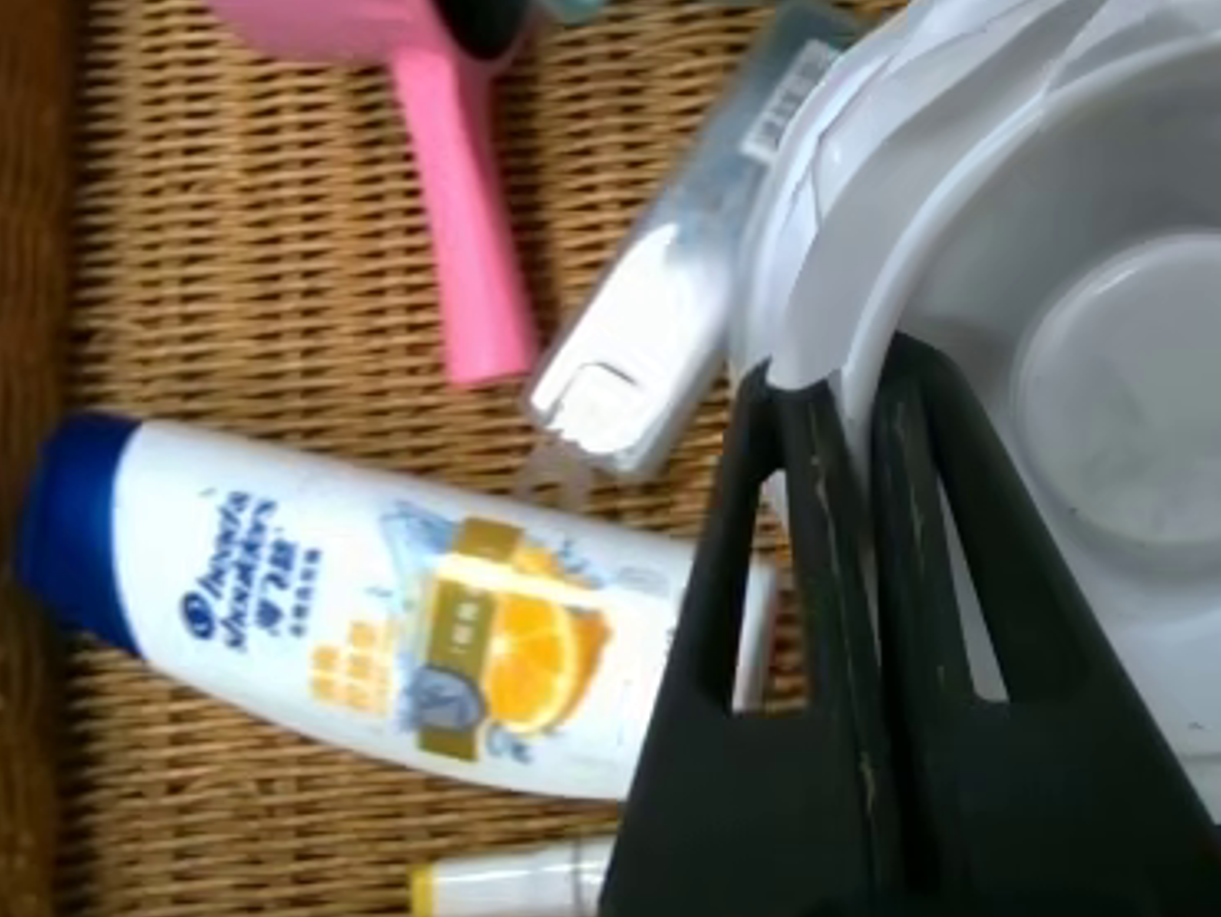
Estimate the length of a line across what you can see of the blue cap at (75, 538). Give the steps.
Actual size: about 4.8 cm
Opposite edges: (75, 413), (75, 628)
Size in pixels = 628 - 413 = 215 px
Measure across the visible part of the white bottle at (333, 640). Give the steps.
Actual size: about 5.6 cm
Opposite edges: (311, 733), (373, 473)
Size in pixels = sqrt((373 - 311)^2 + (733 - 473)^2) = 267 px
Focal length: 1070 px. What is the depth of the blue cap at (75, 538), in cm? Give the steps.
Depth = focal length * actual size / size in pixels = 1070 * 4.8 / 215 = 23.9 cm
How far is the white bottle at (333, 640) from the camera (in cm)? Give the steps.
Depth = focal length * actual size / size in pixels = 1070 * 5.6 / 267 = 22.4 cm
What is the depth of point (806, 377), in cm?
10.8
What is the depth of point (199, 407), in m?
0.268
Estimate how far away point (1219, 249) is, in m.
0.126
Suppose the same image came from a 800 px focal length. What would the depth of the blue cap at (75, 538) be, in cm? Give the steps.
Depth = focal length * actual size / size in pixels = 800 * 4.8 / 215 = 17.9 cm
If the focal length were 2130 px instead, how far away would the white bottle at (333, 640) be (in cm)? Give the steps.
Depth = focal length * actual size / size in pixels = 2130 * 5.6 / 267 = 44.7 cm
